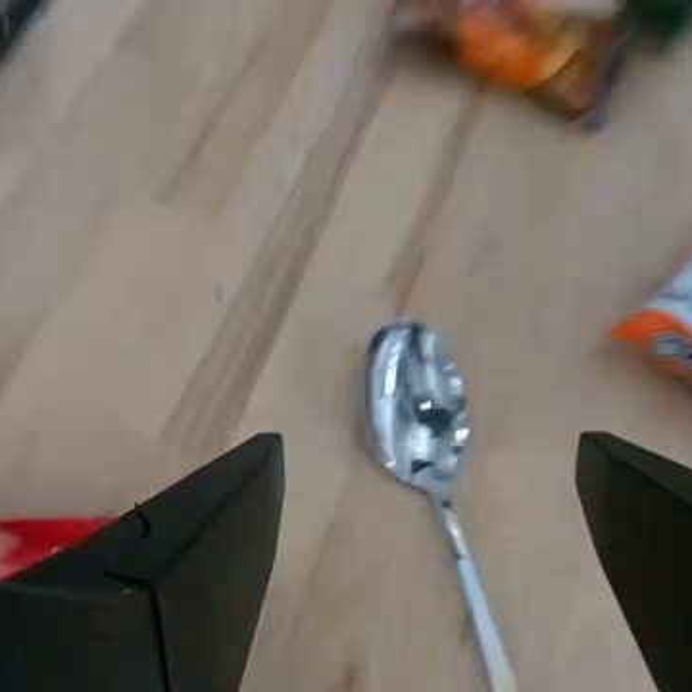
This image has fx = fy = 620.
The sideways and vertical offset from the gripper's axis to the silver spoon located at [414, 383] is 1 centimeter to the right and 4 centimeters down.
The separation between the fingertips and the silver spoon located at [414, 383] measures 13 centimeters.
